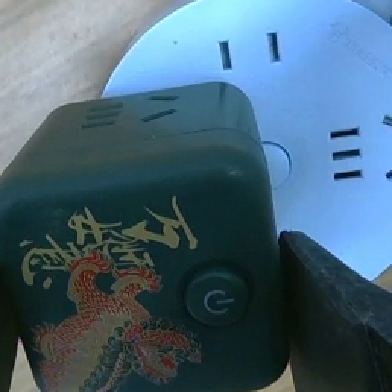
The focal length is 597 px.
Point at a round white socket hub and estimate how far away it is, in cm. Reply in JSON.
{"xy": [356, 152], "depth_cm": 16.5}
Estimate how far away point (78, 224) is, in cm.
11.1
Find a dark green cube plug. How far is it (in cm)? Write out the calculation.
Position in the image: (135, 244)
Opposite edges: (1, 272), (274, 230)
Apparent span = sqrt((274 - 1)^2 + (272 - 230)^2) = 276 px
True span: about 5.4 cm
Distance from the camera = focal length * true span / apparent span = 597 * 5.4 / 276 = 11.7 cm
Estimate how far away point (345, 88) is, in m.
0.16
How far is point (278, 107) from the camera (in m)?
0.16
